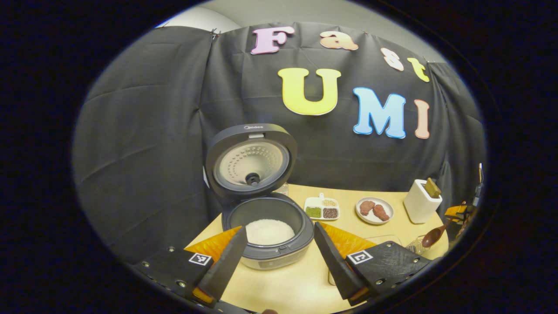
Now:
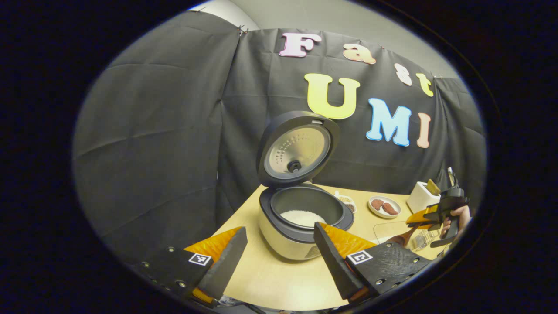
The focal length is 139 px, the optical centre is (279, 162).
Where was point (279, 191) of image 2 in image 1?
[242, 203]
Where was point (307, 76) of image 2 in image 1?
[280, 72]
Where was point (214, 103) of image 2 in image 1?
[191, 113]
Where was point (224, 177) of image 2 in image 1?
hidden
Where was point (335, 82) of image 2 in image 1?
[312, 75]
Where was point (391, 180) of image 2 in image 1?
[386, 178]
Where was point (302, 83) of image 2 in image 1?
[277, 81]
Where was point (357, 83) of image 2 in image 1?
[338, 73]
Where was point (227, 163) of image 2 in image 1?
hidden
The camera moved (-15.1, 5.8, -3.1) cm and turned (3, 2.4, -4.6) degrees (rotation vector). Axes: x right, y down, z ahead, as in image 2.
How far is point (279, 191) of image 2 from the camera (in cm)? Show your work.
Same point in image 1: (242, 203)
Lens distortion: too large to triangulate
Depth by eye ≈ 44.1 cm
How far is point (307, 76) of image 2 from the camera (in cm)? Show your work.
Same point in image 1: (280, 72)
Lens distortion: too large to triangulate
Depth by eye ≈ 73.0 cm
